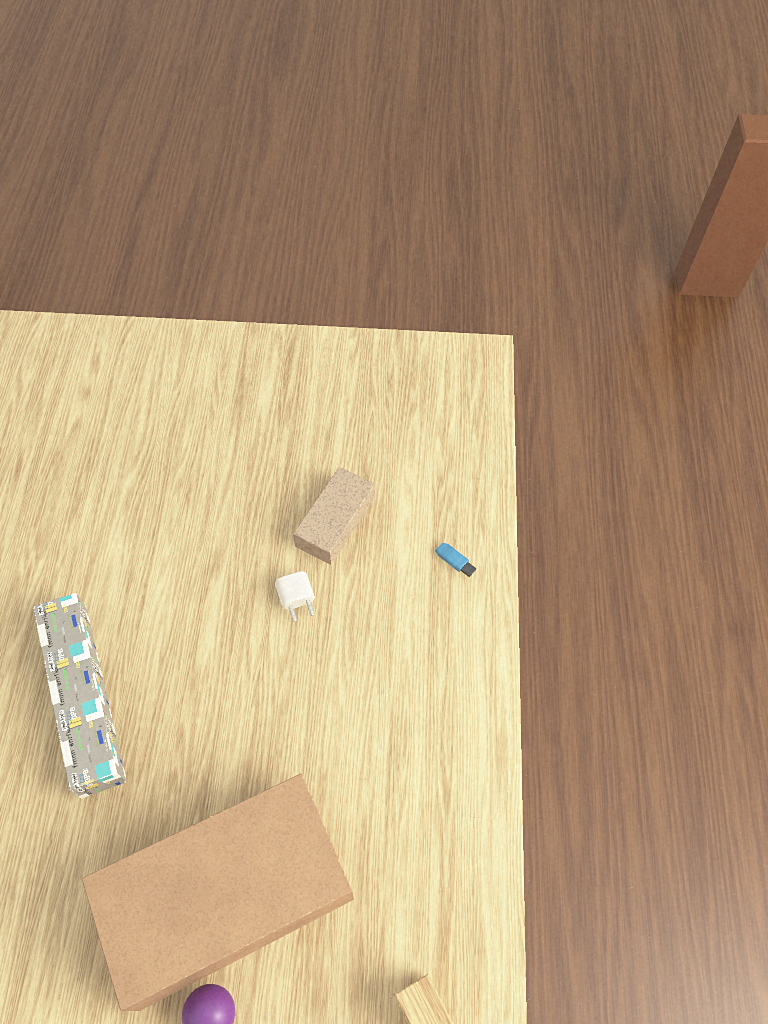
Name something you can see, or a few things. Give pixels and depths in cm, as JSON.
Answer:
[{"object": "plug", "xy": [455, 559], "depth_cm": 95.4}]

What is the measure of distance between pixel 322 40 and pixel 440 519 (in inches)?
81.95

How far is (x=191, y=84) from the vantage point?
243.7 centimetres

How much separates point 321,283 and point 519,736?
1457 millimetres

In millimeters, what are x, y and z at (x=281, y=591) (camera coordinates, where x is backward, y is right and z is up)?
(-921, -107, -83)

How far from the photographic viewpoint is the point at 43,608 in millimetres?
888

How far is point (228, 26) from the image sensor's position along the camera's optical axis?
2568 mm

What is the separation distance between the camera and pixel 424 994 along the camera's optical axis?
2.357 feet

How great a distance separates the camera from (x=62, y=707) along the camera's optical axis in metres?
0.839

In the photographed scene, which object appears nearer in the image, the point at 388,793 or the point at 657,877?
the point at 388,793

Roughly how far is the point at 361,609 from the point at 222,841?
27.8cm

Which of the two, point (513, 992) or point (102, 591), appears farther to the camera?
point (102, 591)

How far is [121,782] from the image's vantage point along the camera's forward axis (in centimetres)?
83.8

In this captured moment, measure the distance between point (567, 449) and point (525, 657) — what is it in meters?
0.477

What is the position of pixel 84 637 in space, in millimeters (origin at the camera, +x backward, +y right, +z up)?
(-873, -297, -124)

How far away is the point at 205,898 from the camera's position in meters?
0.731

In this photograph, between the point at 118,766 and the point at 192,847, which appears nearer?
the point at 192,847

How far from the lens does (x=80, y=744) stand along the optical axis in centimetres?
82.2
